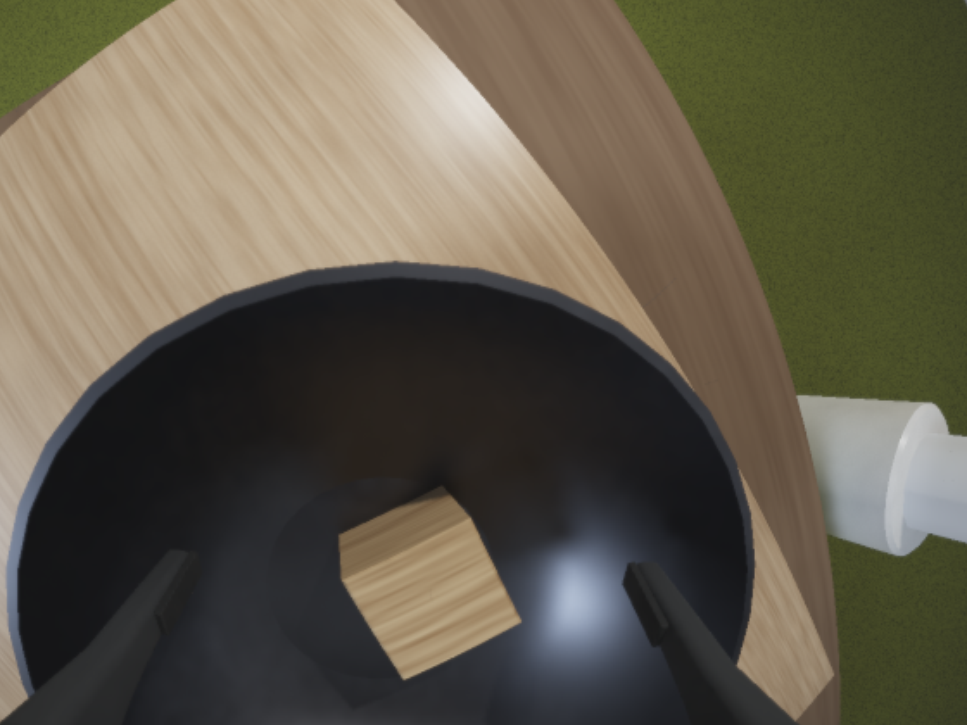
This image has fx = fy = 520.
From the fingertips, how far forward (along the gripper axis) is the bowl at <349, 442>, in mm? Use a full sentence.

The forward distance from the fingertips along the tool axis to the bowl at <349, 442> is 42 mm.

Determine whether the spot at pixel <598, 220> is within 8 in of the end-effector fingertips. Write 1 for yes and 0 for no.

1

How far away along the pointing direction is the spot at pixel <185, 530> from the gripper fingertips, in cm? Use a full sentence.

The forward offset of the spot at pixel <185, 530> from the gripper's fingertips along the gripper's axis is 1.7 cm.

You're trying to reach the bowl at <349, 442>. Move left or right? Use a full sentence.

Compared with the jaws, the bowl at <349, 442> is off to the left.

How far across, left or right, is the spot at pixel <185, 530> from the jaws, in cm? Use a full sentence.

The off-center distance of the spot at pixel <185, 530> from the gripper centerline is 6.6 cm to the left.

